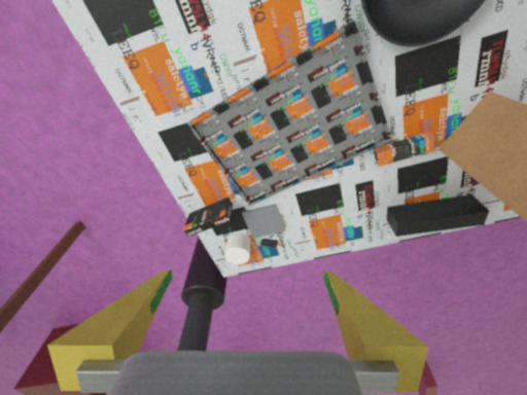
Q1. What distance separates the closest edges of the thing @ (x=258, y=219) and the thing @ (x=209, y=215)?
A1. 22 millimeters.

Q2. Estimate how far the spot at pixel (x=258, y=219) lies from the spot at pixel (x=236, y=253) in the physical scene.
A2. 69 millimeters.

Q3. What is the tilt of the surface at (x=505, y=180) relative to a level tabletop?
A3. 90 deg.

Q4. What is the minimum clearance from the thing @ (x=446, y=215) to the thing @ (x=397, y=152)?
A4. 92 millimeters.

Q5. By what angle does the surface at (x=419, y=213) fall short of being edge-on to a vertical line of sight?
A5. 0 deg.

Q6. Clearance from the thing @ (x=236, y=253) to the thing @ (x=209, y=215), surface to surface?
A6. 57 millimeters.

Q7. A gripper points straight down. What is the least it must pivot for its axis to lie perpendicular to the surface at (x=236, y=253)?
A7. 2 deg.

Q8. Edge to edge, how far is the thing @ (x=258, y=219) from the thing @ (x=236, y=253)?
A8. 7 millimeters.

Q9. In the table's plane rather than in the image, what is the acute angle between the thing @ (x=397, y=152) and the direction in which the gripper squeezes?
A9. 21 deg.

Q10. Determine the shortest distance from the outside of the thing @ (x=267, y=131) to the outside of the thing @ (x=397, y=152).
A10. 6 millimeters.

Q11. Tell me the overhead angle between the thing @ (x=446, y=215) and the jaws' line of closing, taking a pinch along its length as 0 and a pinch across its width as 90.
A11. 12 deg.

